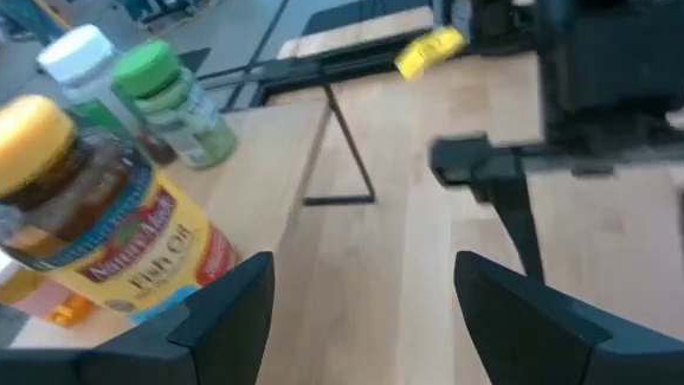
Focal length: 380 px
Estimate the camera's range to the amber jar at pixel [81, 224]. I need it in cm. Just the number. 14.8
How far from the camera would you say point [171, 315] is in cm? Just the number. 6.8
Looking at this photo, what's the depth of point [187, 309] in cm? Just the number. 7.0
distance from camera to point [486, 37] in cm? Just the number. 52.9
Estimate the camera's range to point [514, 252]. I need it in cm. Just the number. 34.0
